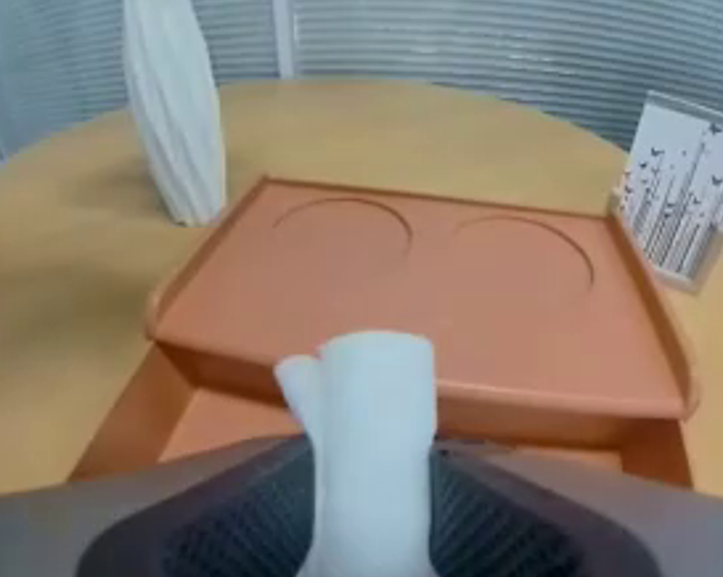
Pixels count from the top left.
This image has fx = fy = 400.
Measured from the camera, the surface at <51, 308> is 27.9 centimeters away.
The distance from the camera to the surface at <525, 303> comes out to 18.8 centimeters.
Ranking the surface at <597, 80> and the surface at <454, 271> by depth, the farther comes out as the surface at <597, 80>.
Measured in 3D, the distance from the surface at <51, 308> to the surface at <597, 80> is 103.8 centimeters.
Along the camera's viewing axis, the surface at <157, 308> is 17.6 centimeters out.
